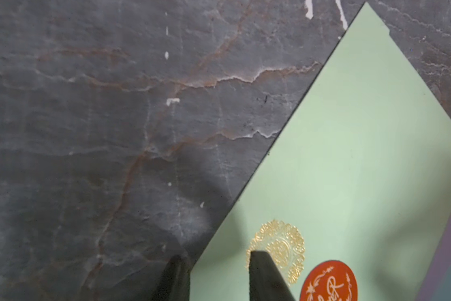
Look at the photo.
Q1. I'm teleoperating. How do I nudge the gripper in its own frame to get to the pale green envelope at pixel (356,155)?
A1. right: 6.6 cm, up: 1.5 cm, forward: 4.6 cm

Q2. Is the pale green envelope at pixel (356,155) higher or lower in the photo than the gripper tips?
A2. higher

